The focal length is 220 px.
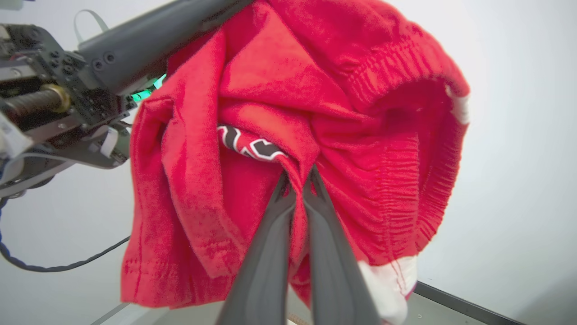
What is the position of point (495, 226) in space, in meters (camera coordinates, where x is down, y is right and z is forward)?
(0.125, 0.387, 0.406)

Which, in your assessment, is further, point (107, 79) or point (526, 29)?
point (526, 29)

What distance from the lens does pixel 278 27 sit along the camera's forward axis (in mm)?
96

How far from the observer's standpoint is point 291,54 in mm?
96

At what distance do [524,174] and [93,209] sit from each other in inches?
36.34

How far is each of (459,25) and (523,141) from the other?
212mm

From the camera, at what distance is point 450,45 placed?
36.3 cm

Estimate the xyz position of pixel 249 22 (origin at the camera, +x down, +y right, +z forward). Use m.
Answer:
(-0.062, -0.018, 0.100)

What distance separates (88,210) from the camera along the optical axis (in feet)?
1.808

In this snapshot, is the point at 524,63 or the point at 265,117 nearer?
the point at 265,117

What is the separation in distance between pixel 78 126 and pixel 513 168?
542mm

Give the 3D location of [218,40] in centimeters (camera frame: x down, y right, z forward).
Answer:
(-5.4, -3.2, 9.9)

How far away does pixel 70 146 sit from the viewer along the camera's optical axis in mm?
98

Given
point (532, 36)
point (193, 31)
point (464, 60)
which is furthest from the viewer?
point (464, 60)

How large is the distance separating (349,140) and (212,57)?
7.3cm

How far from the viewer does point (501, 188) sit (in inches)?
15.00

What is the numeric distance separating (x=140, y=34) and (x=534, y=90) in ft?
1.585

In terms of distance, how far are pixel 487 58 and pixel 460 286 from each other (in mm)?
480

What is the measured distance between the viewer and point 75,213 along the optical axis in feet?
1.770

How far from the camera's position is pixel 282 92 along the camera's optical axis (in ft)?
0.315

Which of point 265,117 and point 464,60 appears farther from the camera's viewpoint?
point 464,60

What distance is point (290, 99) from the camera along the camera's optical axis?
0.097 m

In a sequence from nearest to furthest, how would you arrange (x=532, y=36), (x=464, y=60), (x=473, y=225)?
(x=532, y=36) < (x=464, y=60) < (x=473, y=225)
